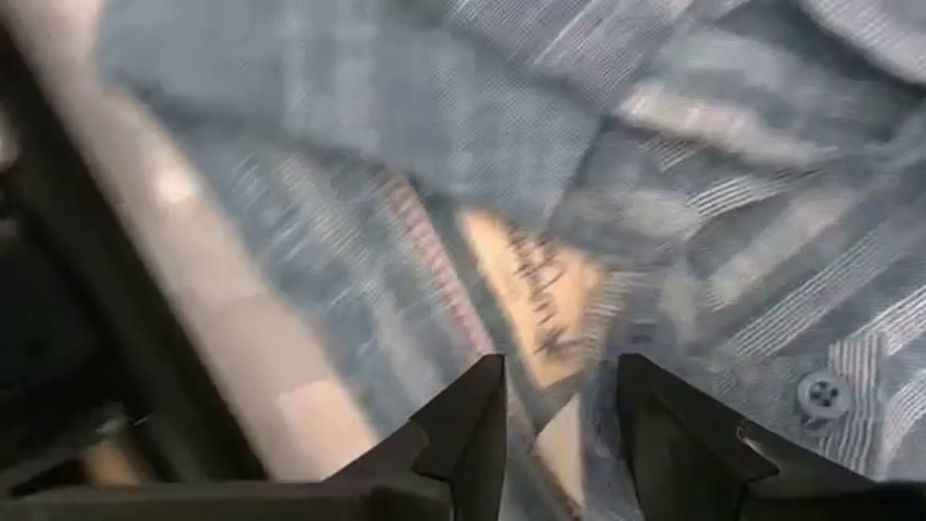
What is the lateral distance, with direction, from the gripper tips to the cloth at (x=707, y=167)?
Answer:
Right by 2.8 centimetres.
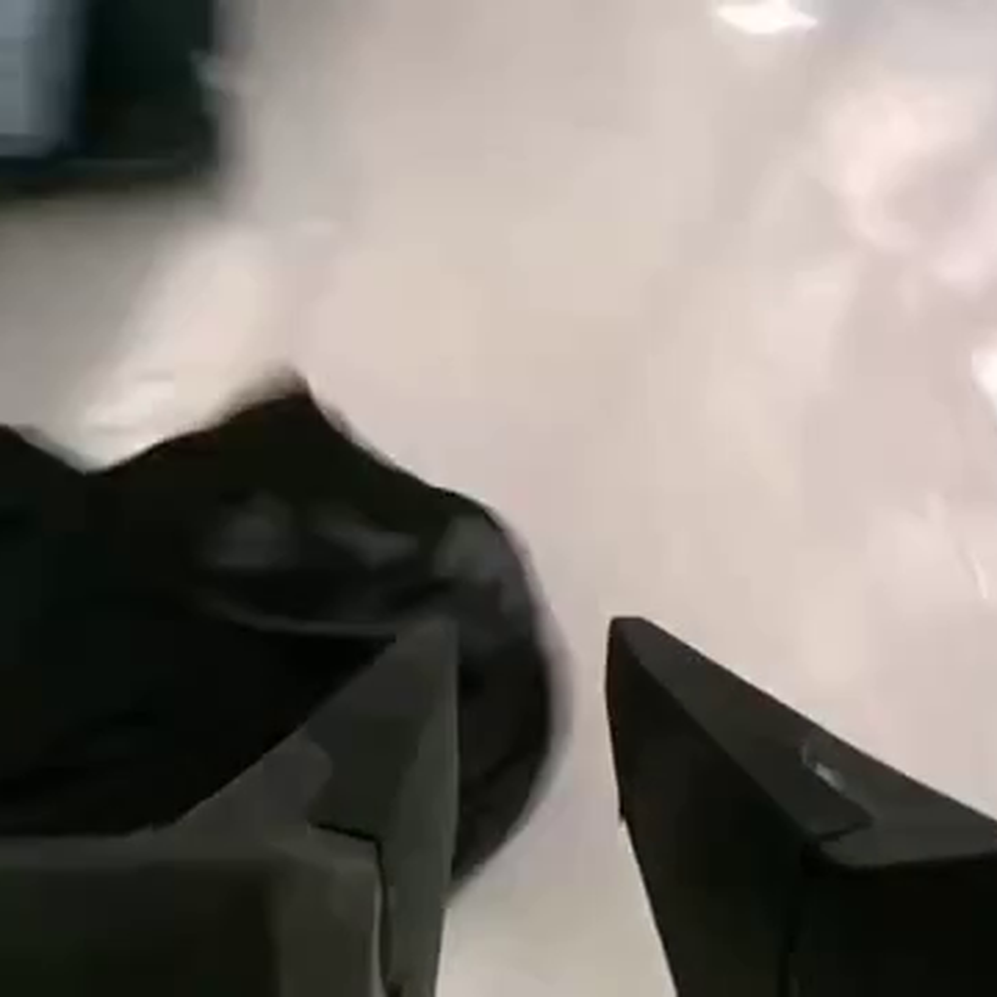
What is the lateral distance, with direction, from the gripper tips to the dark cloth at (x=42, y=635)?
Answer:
Left by 12.7 centimetres.
